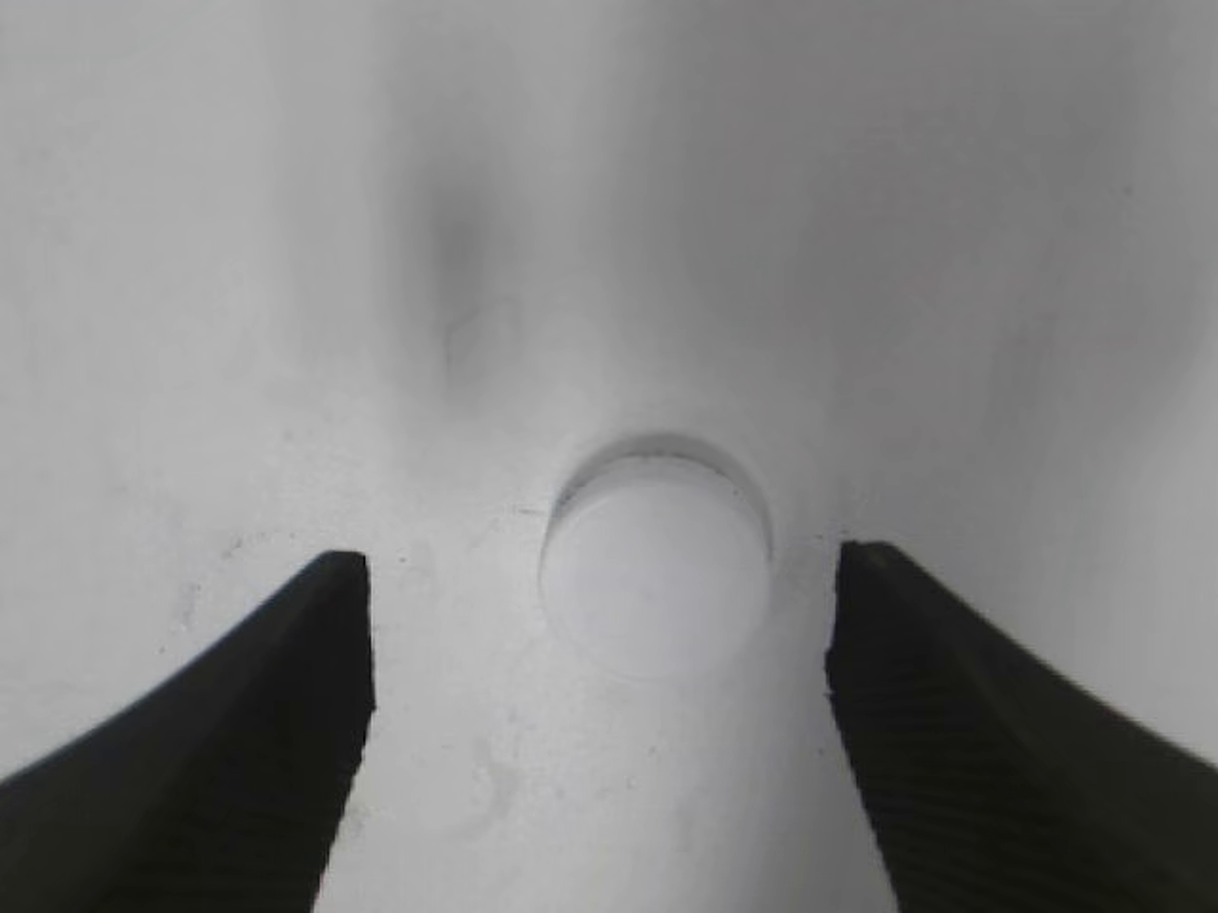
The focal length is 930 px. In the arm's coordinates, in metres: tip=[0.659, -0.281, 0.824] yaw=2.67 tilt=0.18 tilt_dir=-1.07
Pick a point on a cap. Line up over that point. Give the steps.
Cap: pixel (657, 556)
Going straight down, the gripper lands at: (634, 493)
Error right in the image ≈ 0.005 m
Error up in the image ≈ -0.011 m
Image right, in the arm's axes = (cos(yaw), sin(yaw)) = (cos(2.67), sin(2.67)) = (-0.891, 0.454)
Image up, in the arm's axes = (-sin(yaw), cos(yaw)) = (-0.454, -0.891)
Move = error right × image right + error up × image up = 0.005 × (-0.891, 0.454) + (-0.011) × (-0.454, -0.891) = (0.001, 0.012) m
Target = tip + move = (0.659, -0.281) + (0.001, 0.012) = (0.660, -0.269) m
Length of the move = √(0.001² + 0.012²) = 0.012 m
Lined up to begin with (within 0.02 m)? 0.012 < 0.02, so yes
